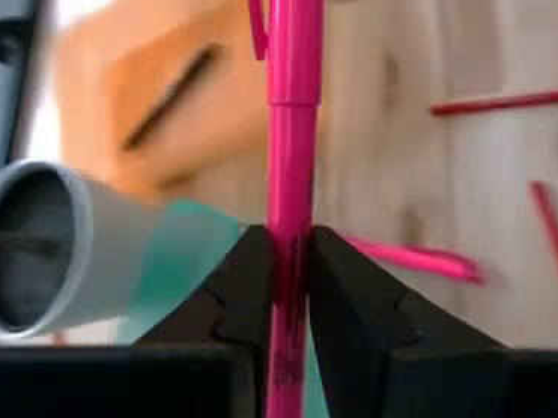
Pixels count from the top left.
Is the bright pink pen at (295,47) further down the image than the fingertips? No.
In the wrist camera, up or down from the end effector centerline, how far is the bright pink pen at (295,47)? 0.045 meters up.
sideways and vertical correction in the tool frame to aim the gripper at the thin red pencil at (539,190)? 0.178 meters right, then 0.068 meters down.
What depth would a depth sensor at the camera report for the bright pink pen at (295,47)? 0.093 meters.
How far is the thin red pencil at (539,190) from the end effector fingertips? 0.275 meters.
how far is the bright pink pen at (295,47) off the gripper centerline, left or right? 0.002 meters left.
